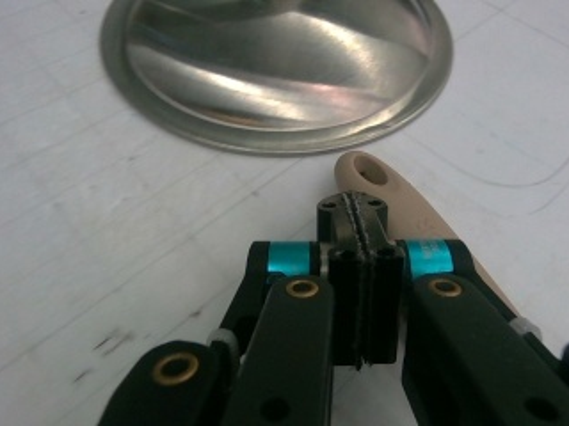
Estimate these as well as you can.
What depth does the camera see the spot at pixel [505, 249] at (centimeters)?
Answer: Roughly 11 centimeters from the viewpoint.
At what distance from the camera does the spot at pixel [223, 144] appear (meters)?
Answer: The camera is 0.13 meters from the spot at pixel [223, 144].
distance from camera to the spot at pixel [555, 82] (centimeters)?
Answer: Around 15 centimeters.
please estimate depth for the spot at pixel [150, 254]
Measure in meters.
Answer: I'd say 0.11 meters.
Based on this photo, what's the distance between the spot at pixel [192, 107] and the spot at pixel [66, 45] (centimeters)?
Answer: 7 centimeters or so.
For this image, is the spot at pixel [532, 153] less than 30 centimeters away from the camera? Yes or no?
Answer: yes
